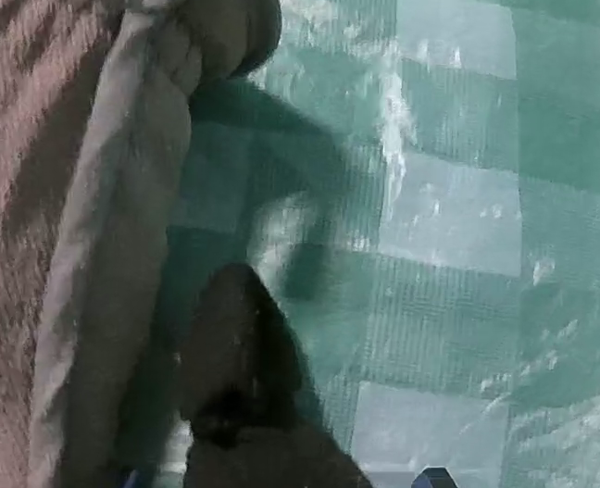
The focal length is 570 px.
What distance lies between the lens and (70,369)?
9.7cm

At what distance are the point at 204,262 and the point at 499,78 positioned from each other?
9.7cm

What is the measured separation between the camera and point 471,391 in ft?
0.41

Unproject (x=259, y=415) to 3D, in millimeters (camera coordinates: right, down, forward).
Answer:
(-7, 31, 100)

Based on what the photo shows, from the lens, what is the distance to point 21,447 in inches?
3.79

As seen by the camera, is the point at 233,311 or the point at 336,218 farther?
the point at 336,218

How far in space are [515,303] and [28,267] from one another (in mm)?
108

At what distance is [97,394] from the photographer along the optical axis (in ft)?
0.34

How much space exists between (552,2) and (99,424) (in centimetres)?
17.8

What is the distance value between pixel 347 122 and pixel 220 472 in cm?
9.3

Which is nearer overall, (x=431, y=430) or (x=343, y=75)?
(x=431, y=430)

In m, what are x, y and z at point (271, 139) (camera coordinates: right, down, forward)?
(-0.007, -0.027, 0.147)

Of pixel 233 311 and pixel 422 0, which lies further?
pixel 422 0

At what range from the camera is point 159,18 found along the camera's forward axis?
4.02 inches

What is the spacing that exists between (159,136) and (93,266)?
0.096 feet

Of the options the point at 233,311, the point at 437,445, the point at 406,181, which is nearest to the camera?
the point at 233,311

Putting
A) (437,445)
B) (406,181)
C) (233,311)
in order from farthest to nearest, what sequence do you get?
(406,181), (437,445), (233,311)

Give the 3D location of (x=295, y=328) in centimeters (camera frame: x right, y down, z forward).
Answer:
(-0.1, 1.9, 13.2)

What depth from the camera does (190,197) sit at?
0.14 metres

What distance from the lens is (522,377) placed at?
0.414 ft

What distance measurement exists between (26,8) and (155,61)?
0.090 ft

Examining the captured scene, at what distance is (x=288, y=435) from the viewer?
10.2 centimetres

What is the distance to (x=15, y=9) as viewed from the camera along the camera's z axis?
90mm
